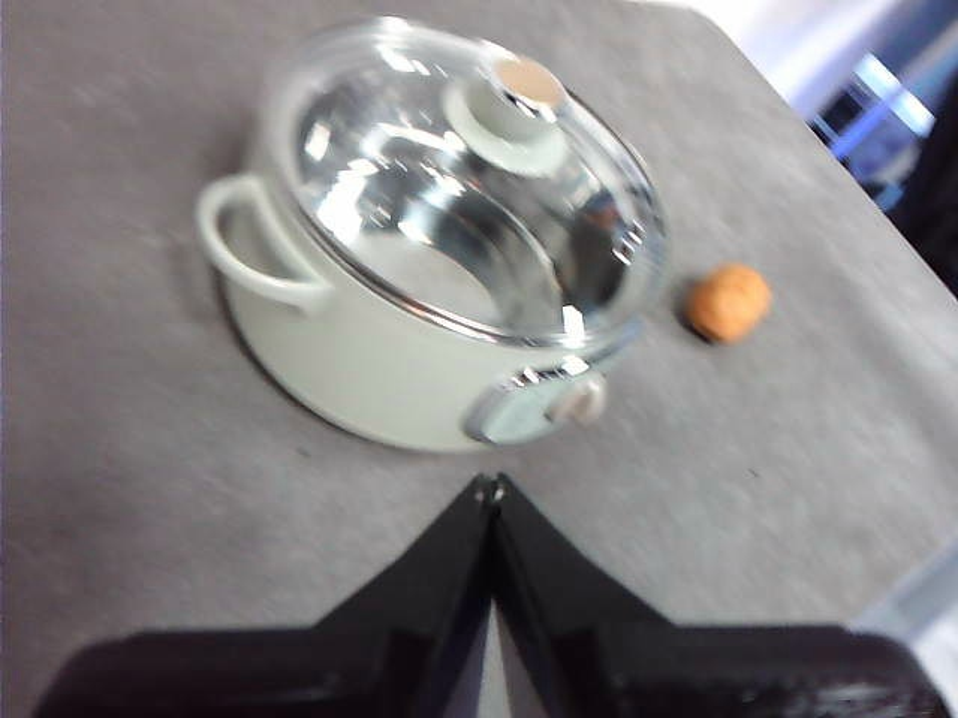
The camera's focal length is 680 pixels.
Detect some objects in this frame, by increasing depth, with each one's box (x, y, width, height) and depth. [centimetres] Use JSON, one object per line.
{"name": "white pot with glass lid", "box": [198, 18, 467, 432], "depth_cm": 50.9}
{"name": "orange fruit", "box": [686, 263, 86, 80], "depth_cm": 58.0}

